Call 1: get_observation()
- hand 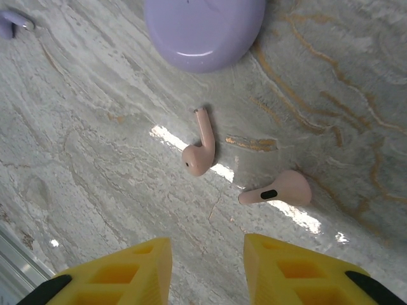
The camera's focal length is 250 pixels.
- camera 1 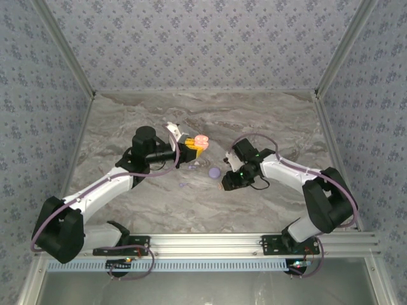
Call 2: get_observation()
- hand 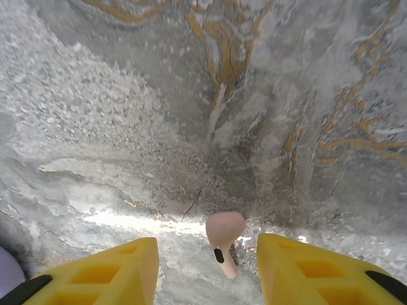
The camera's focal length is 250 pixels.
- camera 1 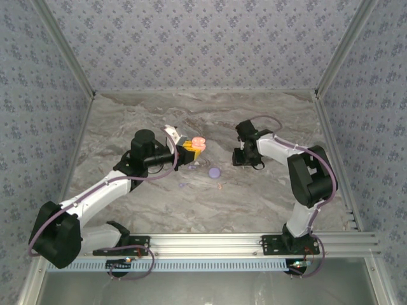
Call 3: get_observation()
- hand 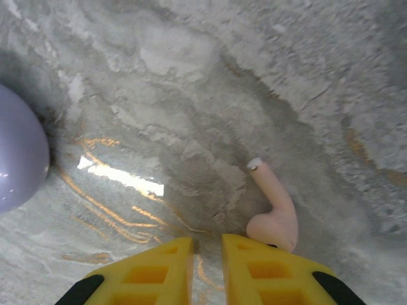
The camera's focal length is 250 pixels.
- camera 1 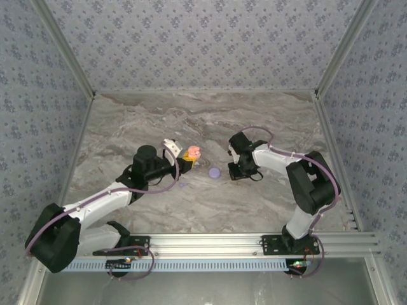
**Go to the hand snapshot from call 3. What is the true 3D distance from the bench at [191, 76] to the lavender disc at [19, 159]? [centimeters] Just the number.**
6.0

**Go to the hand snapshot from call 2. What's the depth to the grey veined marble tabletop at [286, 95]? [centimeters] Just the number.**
9.1

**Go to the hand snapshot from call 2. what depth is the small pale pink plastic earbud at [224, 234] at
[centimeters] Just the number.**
10.2

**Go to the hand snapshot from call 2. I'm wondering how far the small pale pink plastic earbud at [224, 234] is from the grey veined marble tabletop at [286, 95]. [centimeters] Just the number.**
6.0

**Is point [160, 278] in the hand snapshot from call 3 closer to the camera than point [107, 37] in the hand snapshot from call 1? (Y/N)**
Y

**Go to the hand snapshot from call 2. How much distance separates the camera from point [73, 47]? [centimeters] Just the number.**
9.6

